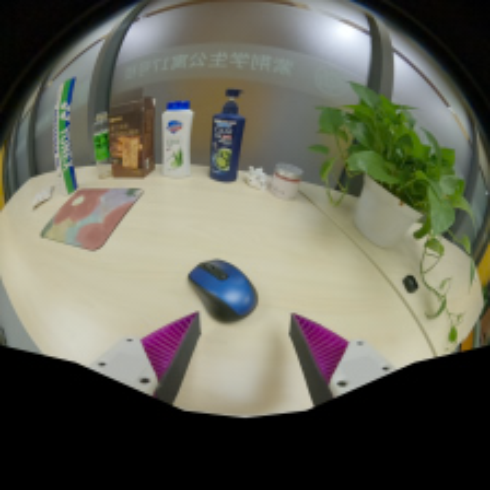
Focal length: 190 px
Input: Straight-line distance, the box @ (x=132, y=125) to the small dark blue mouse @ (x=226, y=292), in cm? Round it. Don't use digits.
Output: forty-five centimetres
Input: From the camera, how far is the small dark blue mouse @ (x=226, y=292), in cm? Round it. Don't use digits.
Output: twenty centimetres
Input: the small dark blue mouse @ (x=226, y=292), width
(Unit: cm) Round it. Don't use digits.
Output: five centimetres
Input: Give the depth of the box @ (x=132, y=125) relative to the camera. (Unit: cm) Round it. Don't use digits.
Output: thirty-four centimetres
